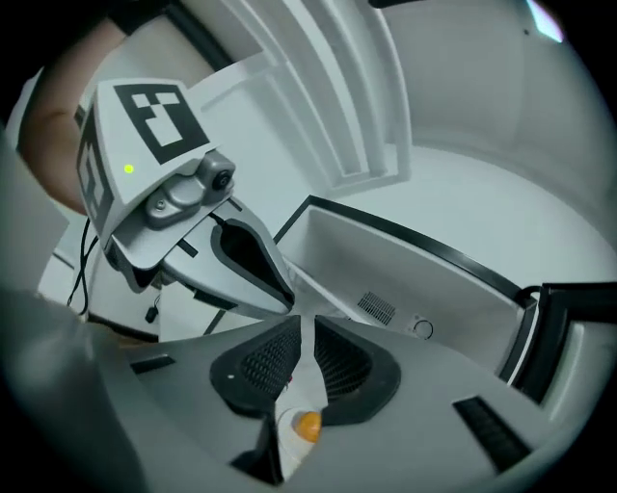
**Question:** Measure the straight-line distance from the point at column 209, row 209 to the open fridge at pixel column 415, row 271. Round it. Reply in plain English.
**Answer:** Best guess: 26 centimetres.

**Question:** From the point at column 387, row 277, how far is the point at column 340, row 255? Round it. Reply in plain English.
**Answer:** Around 13 centimetres.

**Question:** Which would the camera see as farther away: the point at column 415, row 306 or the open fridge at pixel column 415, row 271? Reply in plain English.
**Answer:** It's the point at column 415, row 306.

